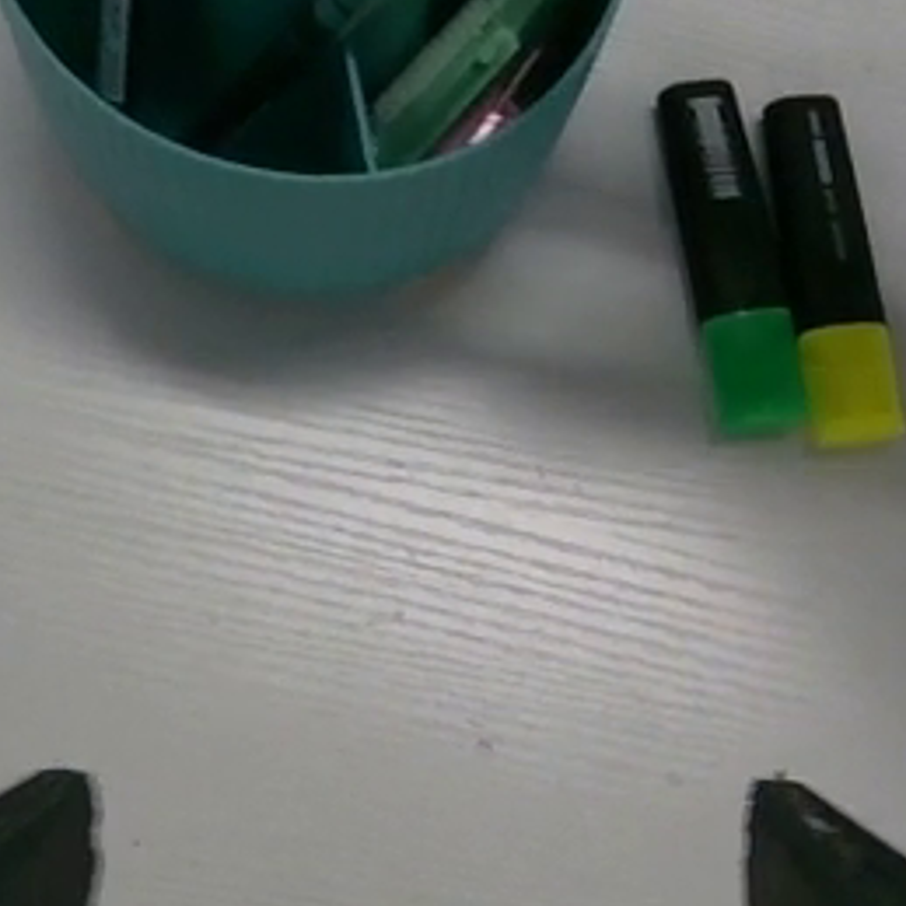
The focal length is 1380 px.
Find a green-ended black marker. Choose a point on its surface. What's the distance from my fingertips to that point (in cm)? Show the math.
Where the fingertips would meet: pixel (413, 804), depth ~ 14.9 cm
Green-ended black marker: pixel (736, 271), depth ~ 38.7 cm
Ahead = object depth - fingertip depth = 38.7 - 14.9 = 23.8 cm
Right of the fingertips ~ 8.3 cm
Down from the fingertips ~ -12.4 cm
Straight-line distance = sqrt(ahead**2 + right**2 + down**2) = sqrt(23.8**2 + 8.3**2 + (-12.4)**2) = 28.1 cm
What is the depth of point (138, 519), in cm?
37.4
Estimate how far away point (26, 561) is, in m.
0.368
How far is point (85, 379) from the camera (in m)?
0.376
